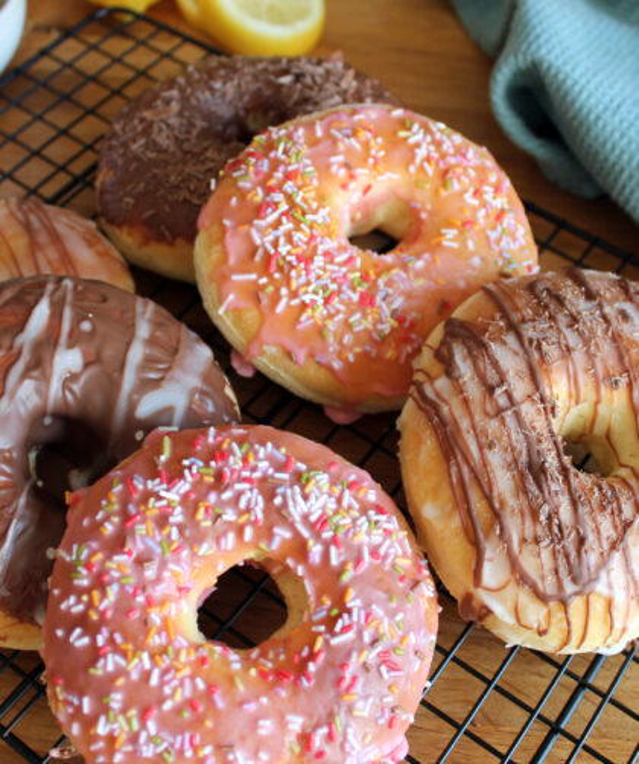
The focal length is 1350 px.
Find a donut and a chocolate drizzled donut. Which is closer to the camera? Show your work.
Donut: at (335, 279), depth: about 36.0 cm
Chocolate drizzled donut: at (201, 145), depth: about 40.5 cm
Depths: 36.0 < 40.5
Answer: donut
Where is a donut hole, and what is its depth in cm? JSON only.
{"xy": [251, 604], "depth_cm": 34.7}
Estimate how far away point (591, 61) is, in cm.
42.0
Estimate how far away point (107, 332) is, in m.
0.34
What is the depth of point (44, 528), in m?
0.33
